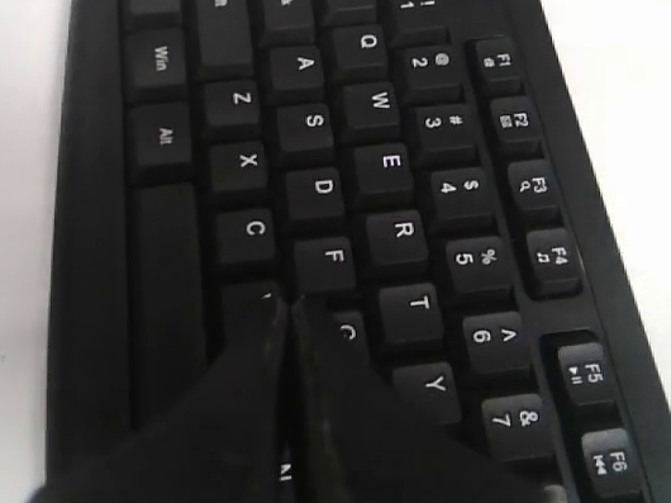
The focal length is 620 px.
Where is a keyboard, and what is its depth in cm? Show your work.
Location: (333, 118)
Endpoints: (56, 218), (609, 228)
Size in pixels = sqrt((609 - 56)**2 + (228 - 218)**2) = 553 px
True size ~ 14.5 cm
Distance = focal length * true size / size in pixels = 620 * 14.5 / 553 = 16.3 cm
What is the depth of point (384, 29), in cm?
18.3
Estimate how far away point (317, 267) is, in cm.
15.5
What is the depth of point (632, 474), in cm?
13.9
